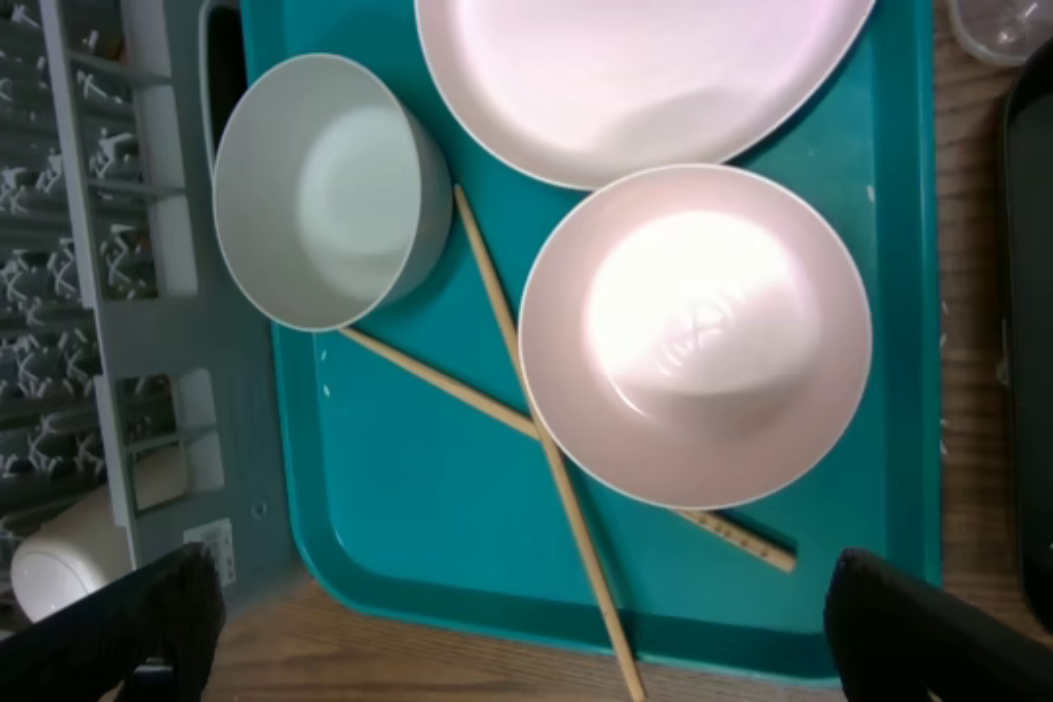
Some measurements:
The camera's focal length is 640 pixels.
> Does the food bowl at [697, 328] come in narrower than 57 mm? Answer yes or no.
no
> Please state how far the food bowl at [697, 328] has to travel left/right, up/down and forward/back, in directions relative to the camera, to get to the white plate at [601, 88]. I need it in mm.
38 mm left / 101 mm up / 7 mm forward
